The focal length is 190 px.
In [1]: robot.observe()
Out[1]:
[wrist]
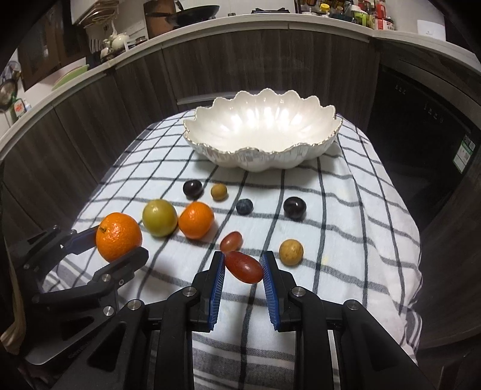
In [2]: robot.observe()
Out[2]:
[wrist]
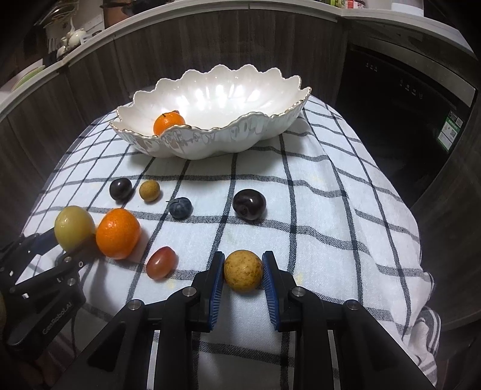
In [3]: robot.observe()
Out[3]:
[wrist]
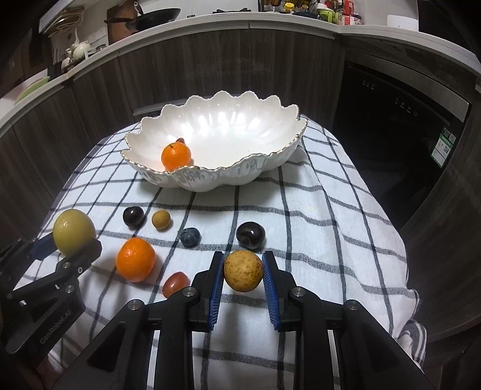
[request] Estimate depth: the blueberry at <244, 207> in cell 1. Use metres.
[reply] It's roughly 0.234 m from the lens.
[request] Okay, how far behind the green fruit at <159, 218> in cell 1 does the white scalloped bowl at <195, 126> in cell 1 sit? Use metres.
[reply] 0.121 m behind.
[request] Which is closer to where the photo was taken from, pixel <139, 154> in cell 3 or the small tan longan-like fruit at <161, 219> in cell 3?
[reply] The small tan longan-like fruit at <161, 219> in cell 3, I think.
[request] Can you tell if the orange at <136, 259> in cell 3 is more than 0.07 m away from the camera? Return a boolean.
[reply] true
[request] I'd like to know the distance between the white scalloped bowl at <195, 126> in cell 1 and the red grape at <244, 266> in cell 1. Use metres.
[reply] approx 0.309 m
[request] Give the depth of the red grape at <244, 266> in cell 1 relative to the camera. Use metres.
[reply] The red grape at <244, 266> in cell 1 sits about 0.103 m away.
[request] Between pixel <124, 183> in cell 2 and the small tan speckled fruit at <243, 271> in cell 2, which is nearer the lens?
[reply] Pretty sure it's the small tan speckled fruit at <243, 271> in cell 2.
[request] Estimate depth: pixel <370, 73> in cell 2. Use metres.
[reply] Estimated at 0.388 m.
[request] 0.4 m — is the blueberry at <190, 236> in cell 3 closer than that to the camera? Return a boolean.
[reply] true
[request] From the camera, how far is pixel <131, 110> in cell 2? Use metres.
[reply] Pixel <131, 110> in cell 2 sits about 0.230 m away.
